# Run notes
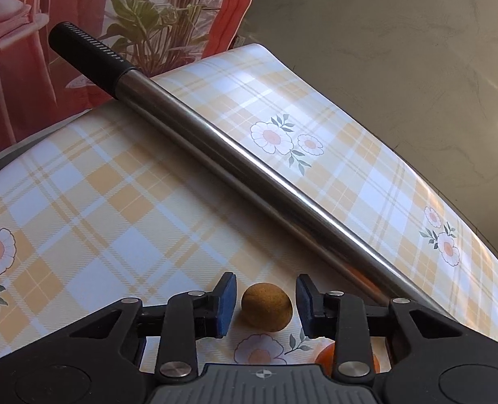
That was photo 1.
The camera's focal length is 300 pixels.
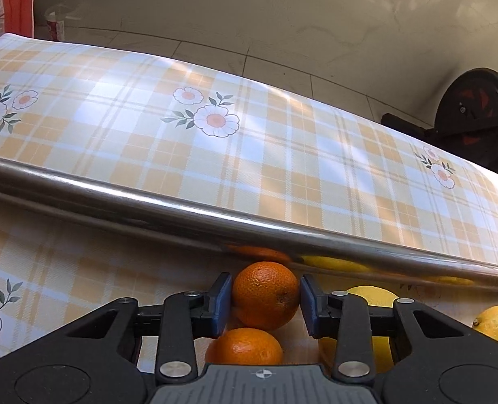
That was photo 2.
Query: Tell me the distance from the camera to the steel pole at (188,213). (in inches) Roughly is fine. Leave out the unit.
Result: 6
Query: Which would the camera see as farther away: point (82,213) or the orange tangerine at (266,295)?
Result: point (82,213)
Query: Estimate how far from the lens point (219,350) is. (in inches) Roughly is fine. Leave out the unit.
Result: 5
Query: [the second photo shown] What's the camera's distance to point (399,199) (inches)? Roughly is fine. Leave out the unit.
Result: 10
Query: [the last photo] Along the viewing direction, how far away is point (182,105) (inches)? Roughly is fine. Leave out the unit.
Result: 10
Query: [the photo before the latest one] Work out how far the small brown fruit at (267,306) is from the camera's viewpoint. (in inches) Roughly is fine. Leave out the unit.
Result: 6
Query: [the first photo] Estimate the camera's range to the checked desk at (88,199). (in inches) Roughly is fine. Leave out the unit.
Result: 7
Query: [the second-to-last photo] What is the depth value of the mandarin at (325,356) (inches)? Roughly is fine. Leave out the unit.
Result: 6
